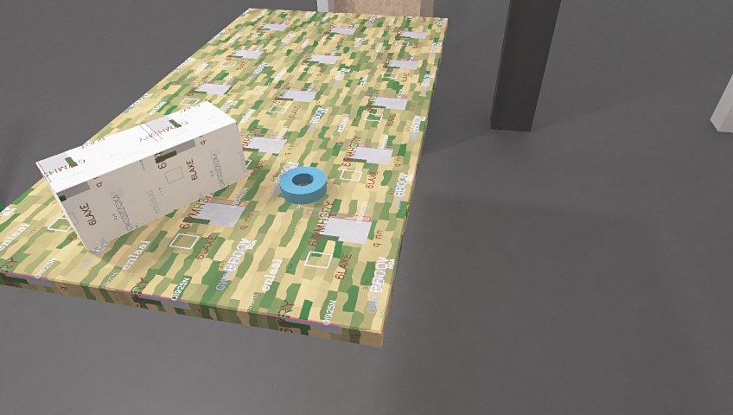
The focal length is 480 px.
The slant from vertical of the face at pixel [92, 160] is 90 degrees.
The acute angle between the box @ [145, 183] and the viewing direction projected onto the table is 48 degrees.
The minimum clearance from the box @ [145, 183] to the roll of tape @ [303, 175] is 62 mm.
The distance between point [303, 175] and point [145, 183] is 215 mm.
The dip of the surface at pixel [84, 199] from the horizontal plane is 90 degrees.
